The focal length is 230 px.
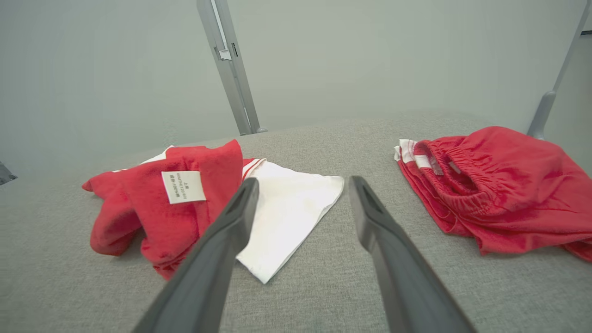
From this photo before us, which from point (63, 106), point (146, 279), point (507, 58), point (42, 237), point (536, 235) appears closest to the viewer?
point (536, 235)

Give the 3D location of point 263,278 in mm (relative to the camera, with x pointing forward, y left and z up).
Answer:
(184, 26, -92)

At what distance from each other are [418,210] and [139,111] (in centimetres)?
82.4

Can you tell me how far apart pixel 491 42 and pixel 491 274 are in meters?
0.745

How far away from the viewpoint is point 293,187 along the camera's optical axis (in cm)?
27.3

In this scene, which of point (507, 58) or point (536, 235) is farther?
point (507, 58)

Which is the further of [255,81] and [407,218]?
[255,81]

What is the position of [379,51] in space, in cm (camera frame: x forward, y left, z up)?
(63.8, -23.7, 32.3)

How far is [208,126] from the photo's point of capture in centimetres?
75.2

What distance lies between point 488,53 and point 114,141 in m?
1.219

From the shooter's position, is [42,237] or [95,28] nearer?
[42,237]

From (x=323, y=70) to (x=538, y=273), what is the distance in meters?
0.630

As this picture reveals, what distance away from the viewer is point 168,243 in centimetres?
16.8

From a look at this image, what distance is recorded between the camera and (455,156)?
0.758ft

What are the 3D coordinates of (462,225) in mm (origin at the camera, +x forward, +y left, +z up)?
(192, -143, -51)

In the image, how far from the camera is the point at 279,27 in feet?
1.993

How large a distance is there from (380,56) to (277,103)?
33.0 centimetres

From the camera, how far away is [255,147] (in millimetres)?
383

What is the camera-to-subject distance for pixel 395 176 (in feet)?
0.886

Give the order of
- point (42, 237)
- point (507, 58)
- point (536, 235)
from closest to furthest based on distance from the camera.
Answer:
point (536, 235) → point (42, 237) → point (507, 58)

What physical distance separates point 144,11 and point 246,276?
714 millimetres

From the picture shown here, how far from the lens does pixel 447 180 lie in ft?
0.740

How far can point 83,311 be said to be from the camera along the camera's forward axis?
0.187 meters
